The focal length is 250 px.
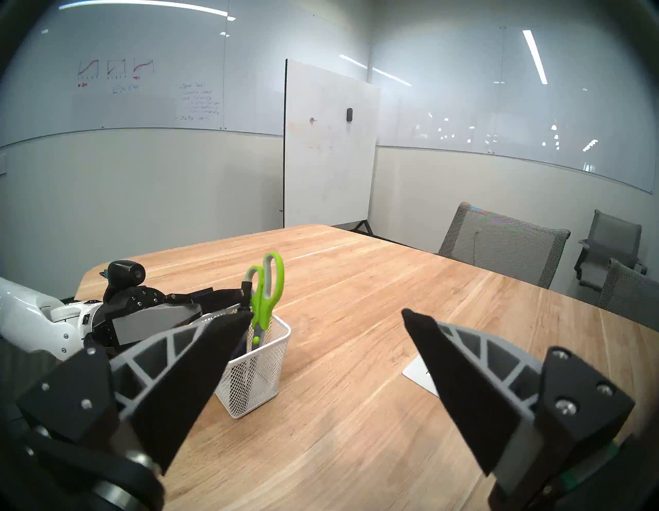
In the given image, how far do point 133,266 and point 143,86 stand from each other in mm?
1923

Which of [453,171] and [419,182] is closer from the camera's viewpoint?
[453,171]

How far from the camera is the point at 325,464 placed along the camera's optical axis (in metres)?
0.243

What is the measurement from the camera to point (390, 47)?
2.520 meters

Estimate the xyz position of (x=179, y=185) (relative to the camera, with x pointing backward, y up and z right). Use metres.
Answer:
(-1.838, 0.485, -1.127)

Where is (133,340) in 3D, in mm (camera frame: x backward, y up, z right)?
(-240, -99, -206)

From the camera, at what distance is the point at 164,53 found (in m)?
1.447

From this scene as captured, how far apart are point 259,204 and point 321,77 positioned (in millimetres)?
1256

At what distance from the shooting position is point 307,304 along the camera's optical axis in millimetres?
547

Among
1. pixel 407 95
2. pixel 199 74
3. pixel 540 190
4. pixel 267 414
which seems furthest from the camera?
pixel 407 95

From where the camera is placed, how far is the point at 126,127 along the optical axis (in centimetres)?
146.7

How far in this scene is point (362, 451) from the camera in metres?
0.260

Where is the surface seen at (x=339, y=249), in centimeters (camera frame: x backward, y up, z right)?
(-89.0, -0.1, 4.8)

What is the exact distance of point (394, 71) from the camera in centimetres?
256.5

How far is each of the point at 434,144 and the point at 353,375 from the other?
8.729 feet

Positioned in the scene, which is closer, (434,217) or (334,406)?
(334,406)

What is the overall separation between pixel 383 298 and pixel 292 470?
417mm

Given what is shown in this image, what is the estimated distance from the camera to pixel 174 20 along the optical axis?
1.391 meters

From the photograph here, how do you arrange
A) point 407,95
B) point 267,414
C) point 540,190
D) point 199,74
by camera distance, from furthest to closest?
1. point 407,95
2. point 540,190
3. point 199,74
4. point 267,414

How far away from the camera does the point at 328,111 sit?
2.219 meters

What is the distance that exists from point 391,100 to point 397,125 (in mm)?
290

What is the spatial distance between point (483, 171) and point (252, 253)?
2.296 meters

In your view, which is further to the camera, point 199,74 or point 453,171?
point 453,171
